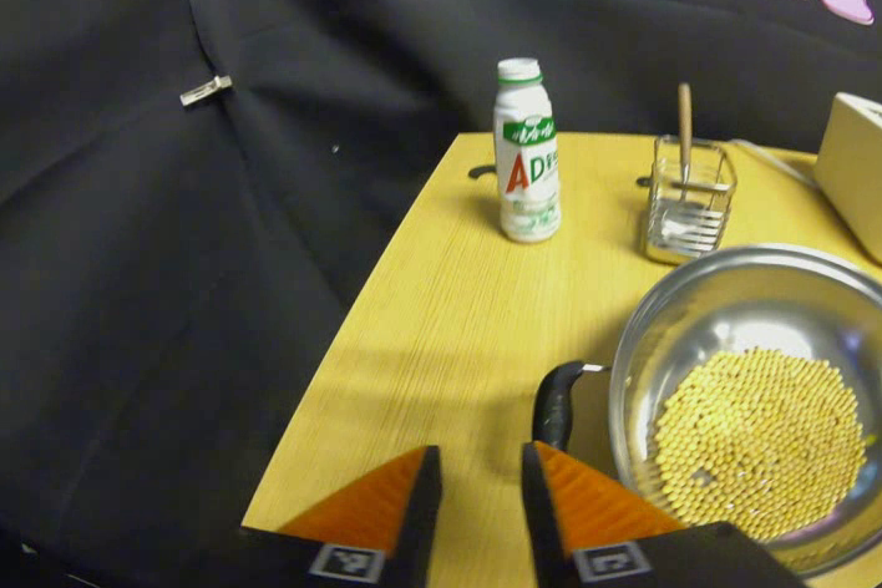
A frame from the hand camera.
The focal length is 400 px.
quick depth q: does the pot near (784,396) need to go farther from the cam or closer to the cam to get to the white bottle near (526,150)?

farther

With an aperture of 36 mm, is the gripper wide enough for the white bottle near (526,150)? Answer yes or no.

no

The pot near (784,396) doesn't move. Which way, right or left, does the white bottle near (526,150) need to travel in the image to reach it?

right

